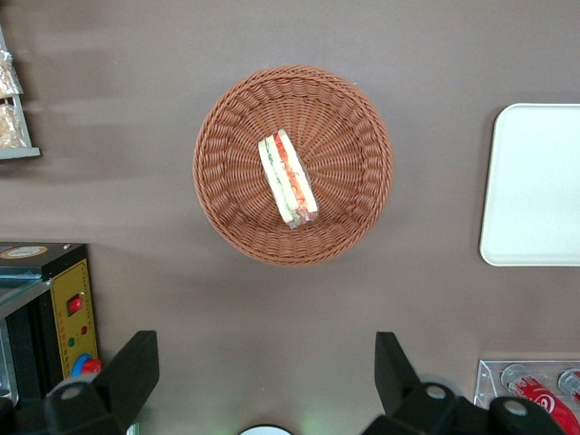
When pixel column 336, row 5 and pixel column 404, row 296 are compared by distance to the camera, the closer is pixel column 336, row 5.
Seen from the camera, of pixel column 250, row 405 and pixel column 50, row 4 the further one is pixel column 250, row 405.
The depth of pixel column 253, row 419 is 70.6 cm.
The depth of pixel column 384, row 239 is 62.3 cm.
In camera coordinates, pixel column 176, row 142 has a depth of 59.5 cm.
